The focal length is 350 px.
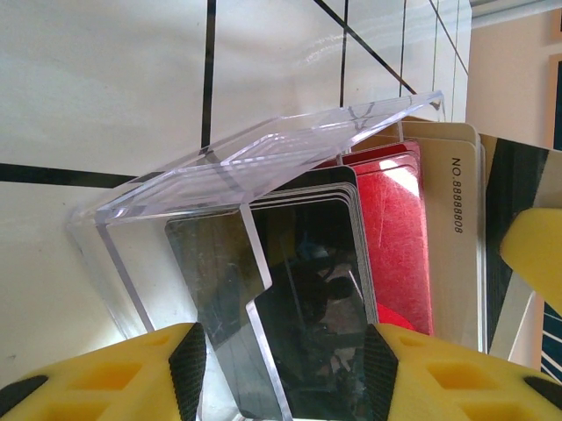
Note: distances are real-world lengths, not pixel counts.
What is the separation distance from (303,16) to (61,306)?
15.5cm

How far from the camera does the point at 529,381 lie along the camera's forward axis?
2.40 inches

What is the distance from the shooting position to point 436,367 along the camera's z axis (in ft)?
0.23

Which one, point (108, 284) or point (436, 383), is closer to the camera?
point (436, 383)

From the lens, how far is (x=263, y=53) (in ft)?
0.47

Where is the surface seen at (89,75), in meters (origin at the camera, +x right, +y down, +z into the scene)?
(-0.049, -0.035, 0.089)

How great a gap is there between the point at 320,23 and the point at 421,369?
16.8 cm

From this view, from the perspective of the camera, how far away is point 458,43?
446 mm

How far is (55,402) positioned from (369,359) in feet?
0.23

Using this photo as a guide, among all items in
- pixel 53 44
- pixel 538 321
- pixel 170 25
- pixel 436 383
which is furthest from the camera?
pixel 538 321

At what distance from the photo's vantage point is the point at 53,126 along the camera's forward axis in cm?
8.3

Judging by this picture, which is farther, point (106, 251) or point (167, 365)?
point (106, 251)

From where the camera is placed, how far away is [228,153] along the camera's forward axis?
13.1 centimetres

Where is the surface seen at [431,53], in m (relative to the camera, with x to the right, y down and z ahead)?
(0.153, -0.160, 0.345)

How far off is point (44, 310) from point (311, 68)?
0.15 metres

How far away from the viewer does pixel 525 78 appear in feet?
1.72

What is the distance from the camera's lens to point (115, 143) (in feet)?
0.31
